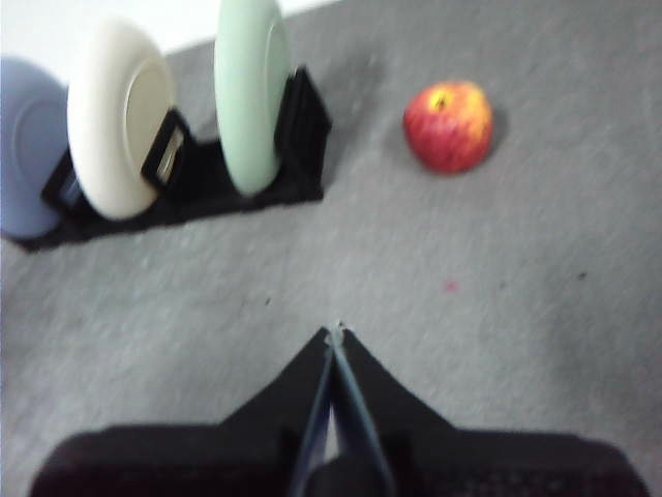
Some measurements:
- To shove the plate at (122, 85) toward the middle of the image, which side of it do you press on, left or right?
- left
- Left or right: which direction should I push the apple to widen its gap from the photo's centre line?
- right
